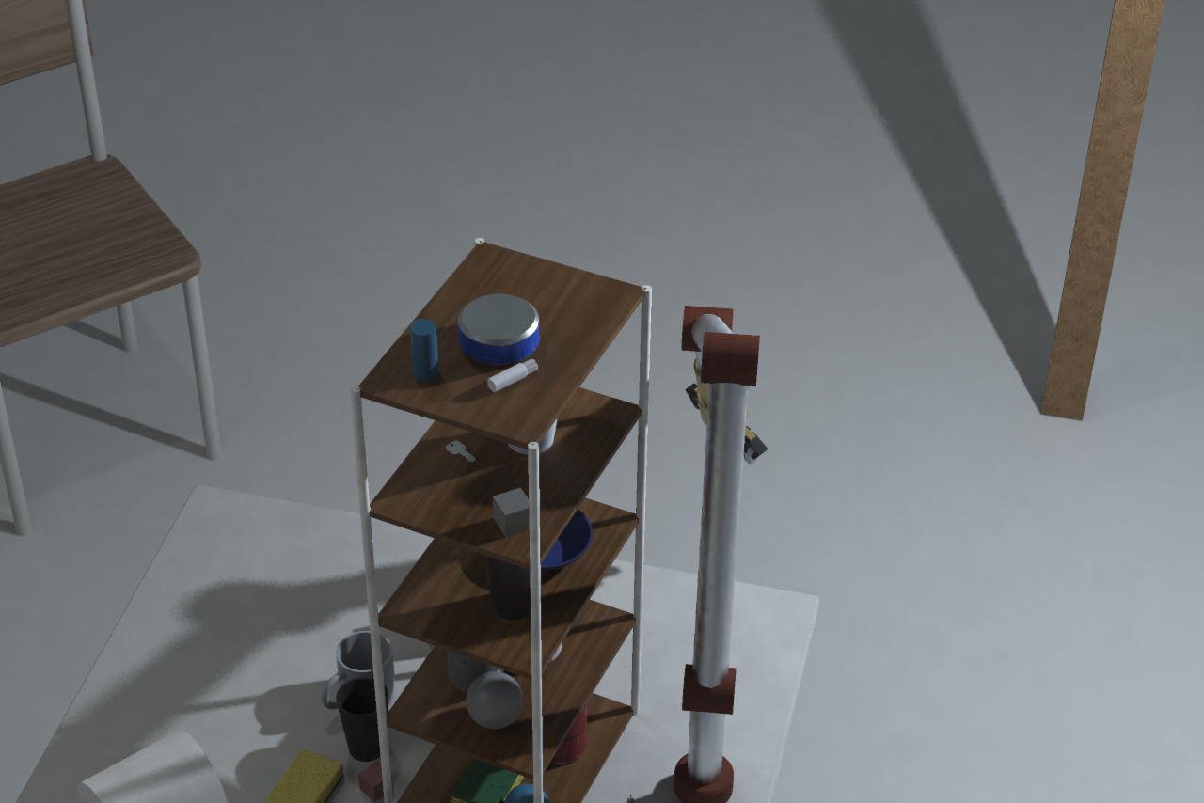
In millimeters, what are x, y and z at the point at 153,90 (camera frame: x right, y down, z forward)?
(-1035, -718, 5215)

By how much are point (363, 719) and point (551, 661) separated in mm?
249

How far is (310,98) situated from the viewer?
5.197 metres

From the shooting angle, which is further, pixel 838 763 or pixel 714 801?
pixel 838 763

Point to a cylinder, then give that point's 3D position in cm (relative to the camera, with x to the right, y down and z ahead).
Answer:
[424, 350], at (-18.1, -5.2, 231.1)

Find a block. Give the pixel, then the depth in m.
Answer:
(512, 511), 2.390 m

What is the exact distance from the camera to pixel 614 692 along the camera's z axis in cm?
293.5

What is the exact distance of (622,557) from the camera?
406.8 centimetres

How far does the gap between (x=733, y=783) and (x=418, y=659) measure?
46.1 centimetres

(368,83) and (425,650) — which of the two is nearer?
(425,650)

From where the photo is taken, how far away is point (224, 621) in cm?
302.6

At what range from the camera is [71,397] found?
438.9 centimetres

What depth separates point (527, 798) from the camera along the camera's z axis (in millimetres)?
2719

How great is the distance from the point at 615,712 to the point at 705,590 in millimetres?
362

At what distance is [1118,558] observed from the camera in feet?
13.371

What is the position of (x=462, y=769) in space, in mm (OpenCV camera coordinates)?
(-175, 460, 2824)

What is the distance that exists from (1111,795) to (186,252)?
1829 millimetres

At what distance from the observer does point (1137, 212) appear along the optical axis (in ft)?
16.035

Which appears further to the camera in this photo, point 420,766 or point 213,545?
point 213,545
